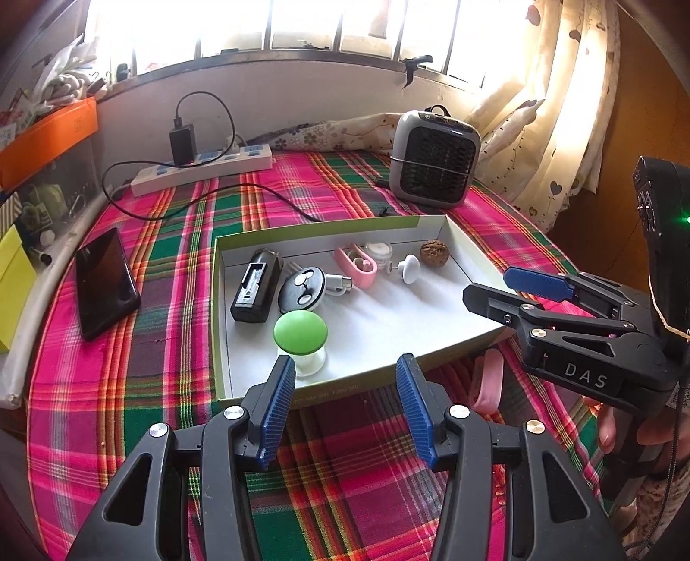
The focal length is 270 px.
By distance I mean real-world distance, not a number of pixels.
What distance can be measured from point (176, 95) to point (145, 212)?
264 millimetres

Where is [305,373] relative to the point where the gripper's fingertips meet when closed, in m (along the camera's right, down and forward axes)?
(-0.026, 0.019, 0.042)

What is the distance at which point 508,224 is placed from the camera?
14.70 inches

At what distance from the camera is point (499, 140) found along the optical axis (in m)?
0.448

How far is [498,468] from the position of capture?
0.438 ft

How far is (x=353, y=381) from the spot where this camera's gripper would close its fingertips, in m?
0.022

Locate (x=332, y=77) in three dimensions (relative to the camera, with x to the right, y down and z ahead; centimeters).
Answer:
(-2.5, -43.8, 40.9)

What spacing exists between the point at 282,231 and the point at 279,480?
0.638 ft

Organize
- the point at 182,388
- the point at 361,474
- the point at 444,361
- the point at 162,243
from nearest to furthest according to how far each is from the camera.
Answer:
the point at 361,474 → the point at 182,388 → the point at 444,361 → the point at 162,243

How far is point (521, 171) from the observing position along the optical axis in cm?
60.5

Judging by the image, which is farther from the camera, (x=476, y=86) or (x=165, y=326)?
(x=476, y=86)

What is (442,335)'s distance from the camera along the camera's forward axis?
207 millimetres

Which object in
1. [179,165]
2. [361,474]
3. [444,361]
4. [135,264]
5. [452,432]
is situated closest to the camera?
[452,432]

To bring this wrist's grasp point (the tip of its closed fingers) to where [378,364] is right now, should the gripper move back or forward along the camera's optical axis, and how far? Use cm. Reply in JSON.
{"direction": "forward", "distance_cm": 5.4}

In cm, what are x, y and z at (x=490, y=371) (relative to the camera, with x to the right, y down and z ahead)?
(10.4, 5.6, 16.4)

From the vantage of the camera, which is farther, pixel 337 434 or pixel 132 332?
pixel 132 332

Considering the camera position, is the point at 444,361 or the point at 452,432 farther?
the point at 444,361

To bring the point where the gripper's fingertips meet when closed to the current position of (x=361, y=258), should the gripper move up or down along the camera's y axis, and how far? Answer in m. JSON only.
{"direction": "up", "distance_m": 0.066}

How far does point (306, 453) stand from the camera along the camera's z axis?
0.139 meters

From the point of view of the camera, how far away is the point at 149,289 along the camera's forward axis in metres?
0.205

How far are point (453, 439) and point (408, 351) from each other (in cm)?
12.8

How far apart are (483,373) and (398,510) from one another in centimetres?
10.9

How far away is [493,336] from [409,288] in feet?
0.290

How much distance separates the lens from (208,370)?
0.542 ft

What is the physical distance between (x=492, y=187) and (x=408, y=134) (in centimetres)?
55.0

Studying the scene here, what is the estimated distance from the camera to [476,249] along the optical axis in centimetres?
24.1

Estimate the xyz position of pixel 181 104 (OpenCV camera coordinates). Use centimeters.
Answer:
(-31.5, -36.4, 34.3)
